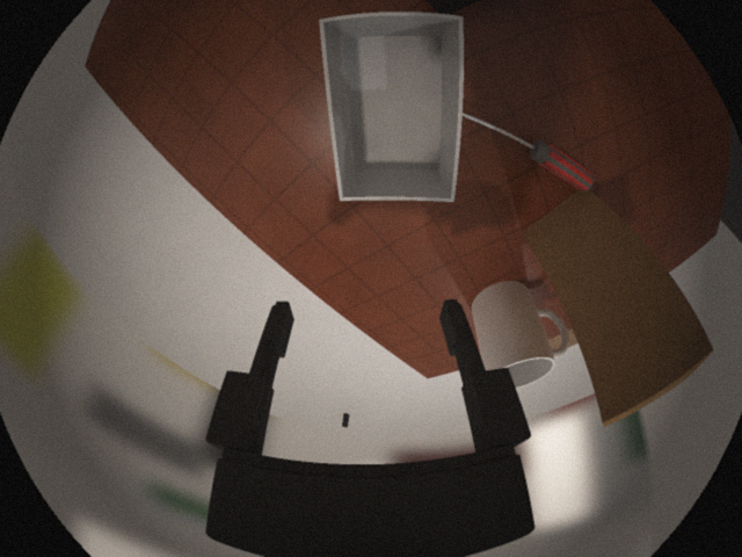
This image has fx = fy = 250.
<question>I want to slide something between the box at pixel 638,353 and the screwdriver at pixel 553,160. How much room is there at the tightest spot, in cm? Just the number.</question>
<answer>0.5</answer>
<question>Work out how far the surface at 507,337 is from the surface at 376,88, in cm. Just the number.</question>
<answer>25.0</answer>
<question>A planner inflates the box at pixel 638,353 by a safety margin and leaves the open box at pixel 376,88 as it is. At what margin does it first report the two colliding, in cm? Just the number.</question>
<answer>10.7</answer>
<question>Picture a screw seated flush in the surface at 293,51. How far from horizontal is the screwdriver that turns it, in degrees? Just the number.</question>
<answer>90</answer>
